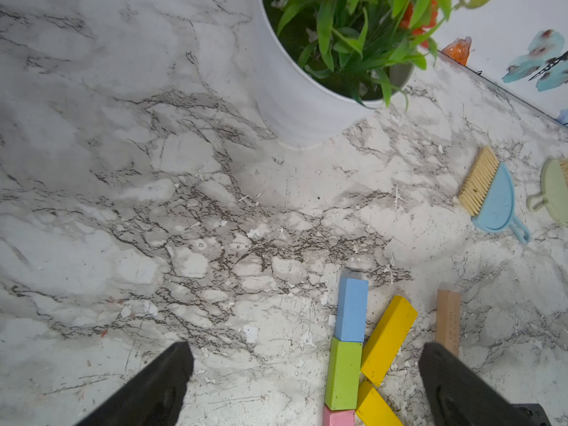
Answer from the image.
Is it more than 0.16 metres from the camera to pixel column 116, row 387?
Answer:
yes
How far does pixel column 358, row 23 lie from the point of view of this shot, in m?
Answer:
roughly 0.140 metres
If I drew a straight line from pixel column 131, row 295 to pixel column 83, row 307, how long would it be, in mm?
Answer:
roughly 32 millimetres
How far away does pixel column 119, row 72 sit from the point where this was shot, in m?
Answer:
roughly 0.231 metres
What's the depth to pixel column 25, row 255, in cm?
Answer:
roughly 19.6 centimetres
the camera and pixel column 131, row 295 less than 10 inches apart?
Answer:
yes
